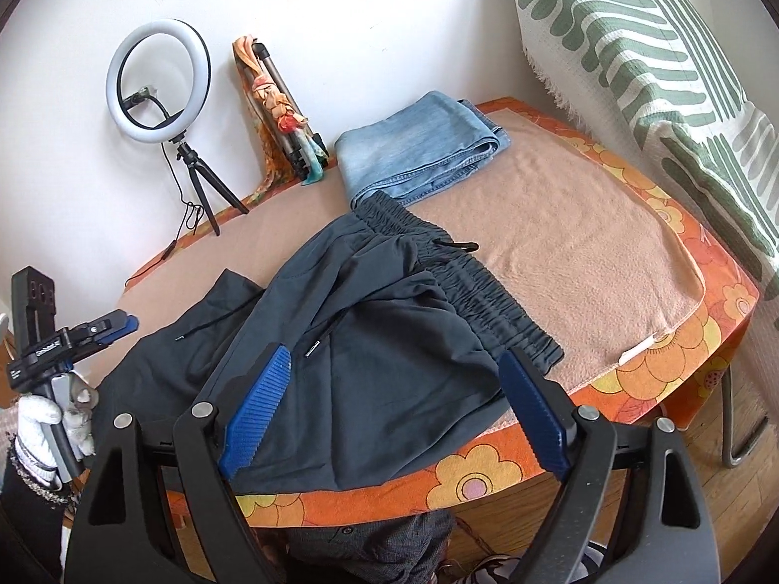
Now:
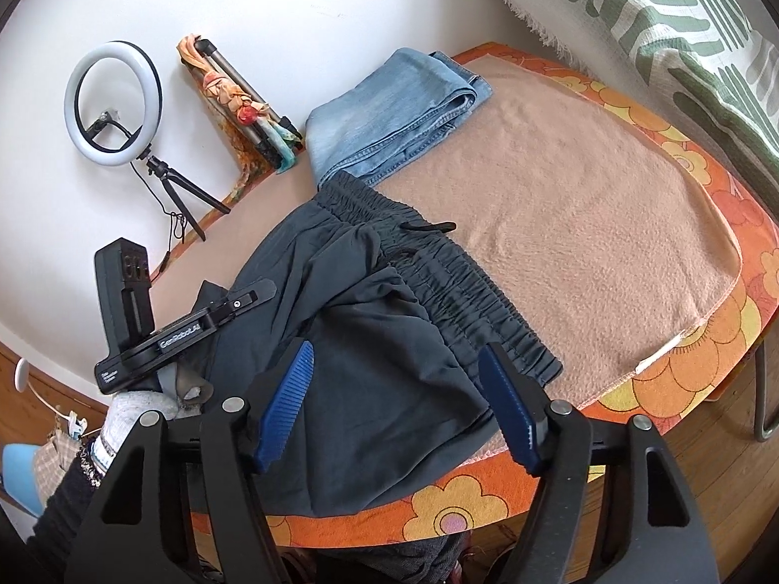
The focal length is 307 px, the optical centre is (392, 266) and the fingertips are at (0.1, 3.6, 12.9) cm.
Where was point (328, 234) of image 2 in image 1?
[363, 241]
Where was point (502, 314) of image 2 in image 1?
[518, 313]
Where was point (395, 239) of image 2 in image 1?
[429, 251]
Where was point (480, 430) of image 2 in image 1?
[499, 401]
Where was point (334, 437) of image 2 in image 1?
[362, 415]
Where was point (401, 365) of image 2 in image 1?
[432, 350]
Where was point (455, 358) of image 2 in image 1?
[481, 343]
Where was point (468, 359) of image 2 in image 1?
[491, 344]
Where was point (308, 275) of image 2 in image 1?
[351, 271]
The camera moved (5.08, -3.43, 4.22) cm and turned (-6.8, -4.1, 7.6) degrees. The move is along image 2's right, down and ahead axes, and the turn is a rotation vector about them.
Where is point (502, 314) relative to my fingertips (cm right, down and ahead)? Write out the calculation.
Same point in image 1: (518, 313)
Lens distortion: small
Corrected for the turn = (518, 313) rotated by (6.8, 4.1, -7.6) degrees = (546, 258)
Shift in y = 258 − 314 = -56 px
Pixels from centre = 258 − 266 = -8 px
Depth = (focal length × move down − pixels from centre × move ahead) / shift = (307 × (-3.43) − (-8) × 4.22) / (-56) = (-1053.01 − (-33.76)) / (-56) = -1019.25 / (-56) = 18.2 cm
Right of the camera ≈ 6.9 cm
Down from the camera ≈ 3.0 cm
From the fingertips = (right, down, depth) − fingertips = (6.9, 3.0, 18.2) − (0.1, 3.6, 12.9) = (6.8, -0.6, 5.3) cm
Between the fingers? no
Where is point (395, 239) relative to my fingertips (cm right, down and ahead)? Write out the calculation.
Same point in image 1: (429, 251)
Lens distortion: small
Corrected for the turn = (429, 251) rotated by (6.8, 4.1, -7.6) degrees = (447, 207)
Shift in x = 447 − 395 = 52 px
Pixels from centre = 447 − 392 = 55 px
Depth = (focal length × move right − pixels from centre × move ahead) / shift = (307 × 5.08 − 55 × 4.22) / 52 = (1559.56 − 232.1) / 52 = 1327.46 / 52 = 25.5 cm
Right of the camera = (x − centre x) × depth / focal length = (395 − 392) × 25.5 / 307 = 0.2 cm
Down from the camera = (y − centre y) × depth / focal length = (239 − 266) × 25.5 / 307 = -2.2 cm
From the fingertips = (right, down, depth) − fingertips = (0.2, -2.2, 25.5) − (0.1, 3.6, 12.9) = (0.1, -5.8, 12.6) cm
Between the fingers? no
